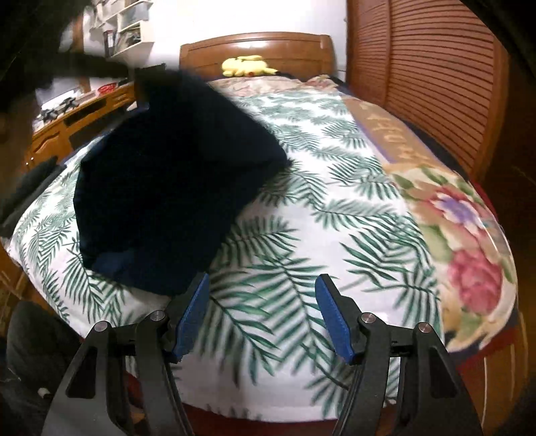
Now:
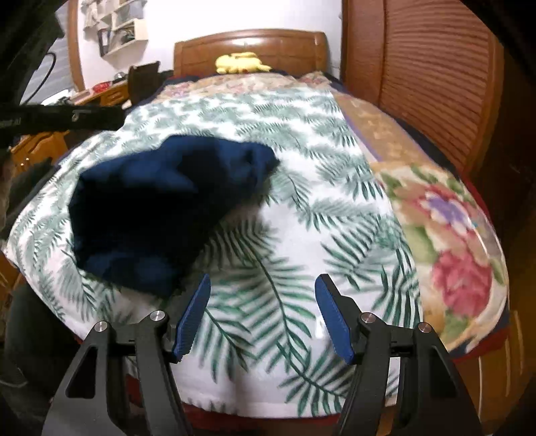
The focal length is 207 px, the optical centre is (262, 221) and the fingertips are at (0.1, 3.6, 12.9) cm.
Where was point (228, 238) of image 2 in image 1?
[246, 237]
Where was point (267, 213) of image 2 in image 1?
[284, 213]
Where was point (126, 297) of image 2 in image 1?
[137, 298]
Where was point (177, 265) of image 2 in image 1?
[190, 264]
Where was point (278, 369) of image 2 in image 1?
[304, 370]
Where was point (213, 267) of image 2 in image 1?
[232, 267]
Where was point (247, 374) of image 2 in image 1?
[271, 377]
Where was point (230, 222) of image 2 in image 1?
[248, 221]
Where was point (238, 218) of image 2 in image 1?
[255, 217]
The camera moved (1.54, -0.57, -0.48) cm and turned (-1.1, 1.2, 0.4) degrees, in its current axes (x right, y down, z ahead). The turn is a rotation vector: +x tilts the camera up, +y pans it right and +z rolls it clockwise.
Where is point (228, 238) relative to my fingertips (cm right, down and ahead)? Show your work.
Match in image 1: (246, 237)
Lens distortion: small
Corrected for the turn = (246, 237) rotated by (1.1, -1.2, -0.4) degrees = (242, 233)
Shift in x = 242 - 228 = 14 px
Pixels from centre = 242 - 262 = -20 px
Depth = (focal length * move right - pixels from centre * move ahead) / shift = (207 * 1.54 - (-20) * (-0.48)) / 14 = (318.78 - 9.6) / 14 = 309.18 / 14 = 22.1 cm
Right of the camera = (x - centre x) * depth / focal length = (228 - 262) * 22.1 / 207 = -3.6 cm
Down from the camera = (y - centre y) * depth / focal length = (238 - 221) * 22.1 / 207 = 1.8 cm
Offset = (right, down, depth) - fingertips = (-3.6, 1.8, 22.1) - (0.1, 3.6, 12.9) = (-3.7, -1.8, 9.2) cm
Between the fingers? no
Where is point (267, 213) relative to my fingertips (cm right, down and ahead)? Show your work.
Match in image 1: (284, 213)
Lens distortion: small
Corrected for the turn = (284, 213) rotated by (1.1, -1.2, -0.4) degrees = (280, 209)
Shift in x = 280 - 267 = 13 px
Pixels from centre = 280 - 262 = 18 px
Depth = (focal length * move right - pixels from centre * move ahead) / shift = (207 * 1.54 - 18 * (-0.48)) / 13 = (318.78 - (-8.64)) / 13 = 327.42 / 13 = 25.2 cm
Right of the camera = (x - centre x) * depth / focal length = (267 - 262) * 25.2 / 207 = 0.6 cm
Down from the camera = (y - centre y) * depth / focal length = (213 - 221) * 25.2 / 207 = -1.0 cm
Offset = (right, down, depth) - fingertips = (0.6, -1.0, 25.2) - (0.1, 3.6, 12.9) = (0.5, -4.6, 12.3) cm
Between the fingers? no
